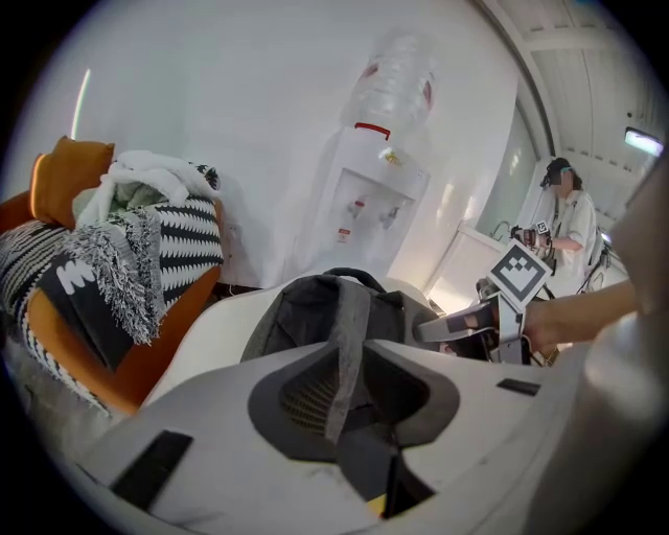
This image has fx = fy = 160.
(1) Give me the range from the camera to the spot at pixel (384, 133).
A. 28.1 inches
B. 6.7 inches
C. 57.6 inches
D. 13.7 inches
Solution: D. 13.7 inches
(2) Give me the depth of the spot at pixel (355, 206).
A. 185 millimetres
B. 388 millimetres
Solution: B. 388 millimetres
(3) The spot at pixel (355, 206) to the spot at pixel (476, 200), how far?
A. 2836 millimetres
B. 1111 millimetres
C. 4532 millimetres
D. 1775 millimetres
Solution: B. 1111 millimetres
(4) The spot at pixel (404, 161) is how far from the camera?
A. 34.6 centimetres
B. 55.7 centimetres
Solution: A. 34.6 centimetres
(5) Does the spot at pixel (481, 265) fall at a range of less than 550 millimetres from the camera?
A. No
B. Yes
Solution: A. No
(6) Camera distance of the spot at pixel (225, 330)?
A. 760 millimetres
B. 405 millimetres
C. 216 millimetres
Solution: C. 216 millimetres
